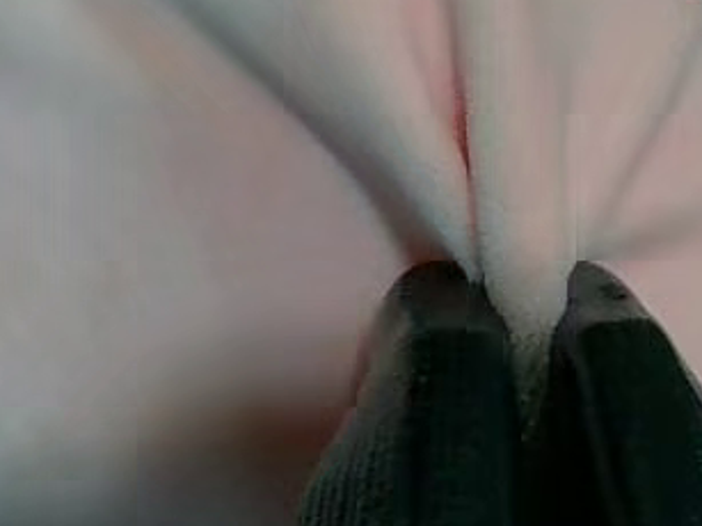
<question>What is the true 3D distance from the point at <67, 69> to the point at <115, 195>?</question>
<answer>0.019 meters</answer>
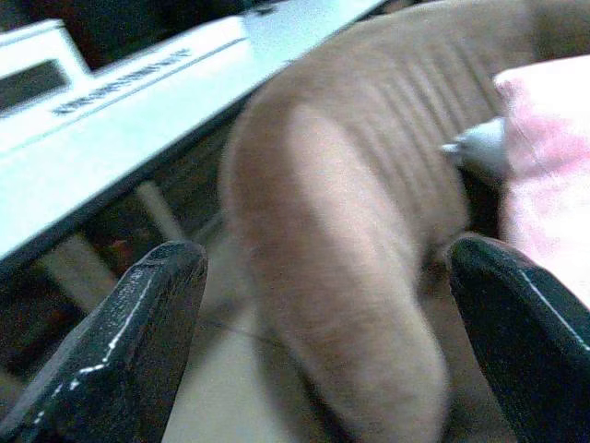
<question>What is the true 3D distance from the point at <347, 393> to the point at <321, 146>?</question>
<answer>0.297 meters</answer>
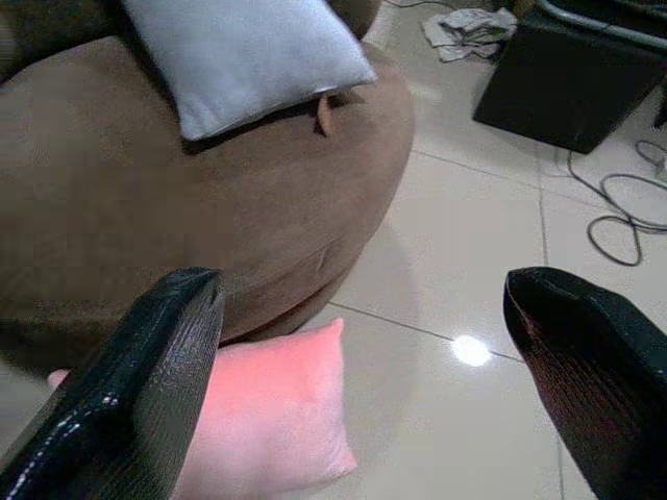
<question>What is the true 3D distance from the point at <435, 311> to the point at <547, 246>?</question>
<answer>0.367 meters</answer>
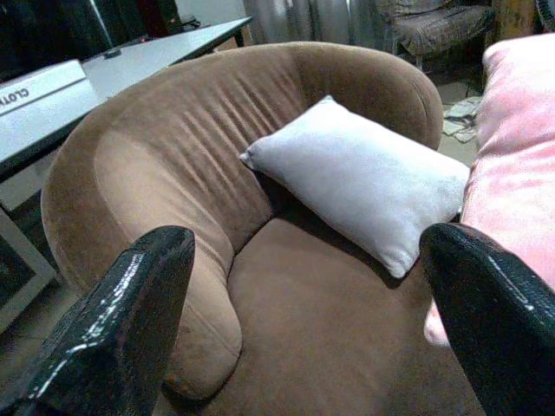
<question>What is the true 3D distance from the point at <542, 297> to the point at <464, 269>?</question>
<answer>0.018 meters</answer>
